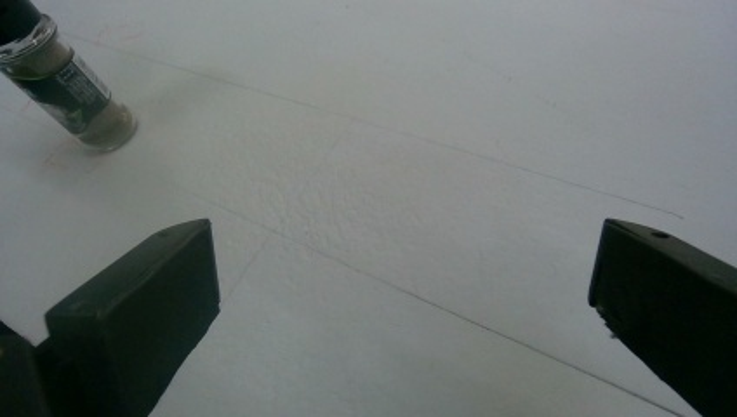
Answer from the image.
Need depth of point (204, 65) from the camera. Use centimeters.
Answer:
approximately 30.4 centimeters
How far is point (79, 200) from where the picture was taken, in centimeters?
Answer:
approximately 24.2 centimeters
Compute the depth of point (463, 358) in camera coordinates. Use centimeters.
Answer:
approximately 16.6 centimeters
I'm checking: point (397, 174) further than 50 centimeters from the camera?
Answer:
no
